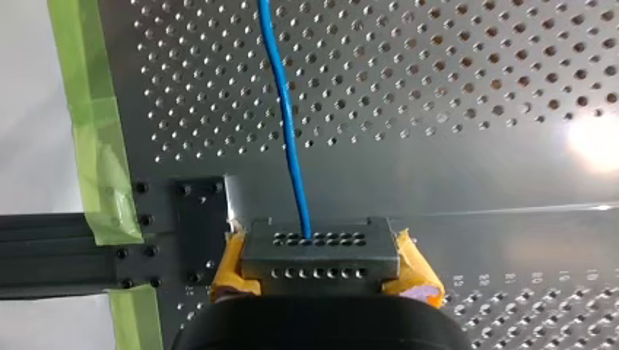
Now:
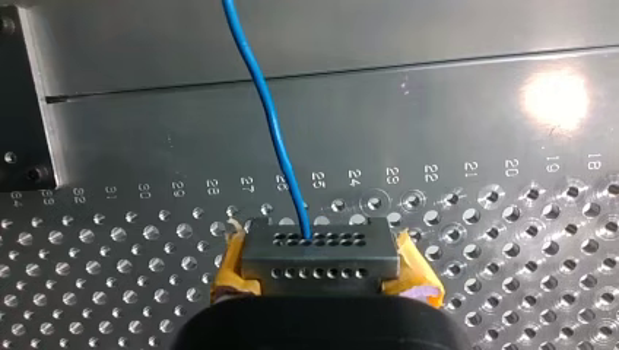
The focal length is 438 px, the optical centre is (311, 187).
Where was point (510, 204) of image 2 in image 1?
[535, 300]
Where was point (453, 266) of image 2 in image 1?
[497, 342]
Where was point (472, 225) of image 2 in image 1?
[509, 314]
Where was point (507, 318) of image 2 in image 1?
out of view
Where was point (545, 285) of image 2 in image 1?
out of view
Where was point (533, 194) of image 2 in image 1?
[551, 293]
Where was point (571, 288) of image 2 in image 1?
out of view
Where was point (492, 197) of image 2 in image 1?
[523, 295]
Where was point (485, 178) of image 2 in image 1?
[517, 282]
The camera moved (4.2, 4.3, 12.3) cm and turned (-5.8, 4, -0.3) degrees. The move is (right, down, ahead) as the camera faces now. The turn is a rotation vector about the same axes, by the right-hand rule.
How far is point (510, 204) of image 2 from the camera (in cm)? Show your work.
In image 1: (535, 300)
Lens distortion: small
With the camera's turn undone = (535, 300) rotated by (5.8, -4, 0.3) degrees = (493, 252)
Shift in y = 252 - 204 = 48 px
Pixels from centre = 252 - 187 = 65 px
Depth = (focal length · move down - pixels from centre · move ahead) / shift = (438 · 4.3 - 65 · 12.3) / 48 = (1883.4 - 799.5) / 48 = 1083.9 / 48 = 22.6 cm
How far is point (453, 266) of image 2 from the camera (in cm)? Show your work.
In image 1: (497, 342)
Lens distortion: small
With the camera's turn undone = (497, 342) rotated by (5.8, -4, 0.3) degrees = (456, 291)
Shift in y = 291 - 266 = 25 px
Pixels from centre = 291 - 187 = 104 px
Depth = (focal length · move down - pixels from centre · move ahead) / shift = (438 · 4.3 - 104 · 12.3) / 25 = (1883.4 - 1279.2) / 25 = 604.2 / 25 = 24.2 cm
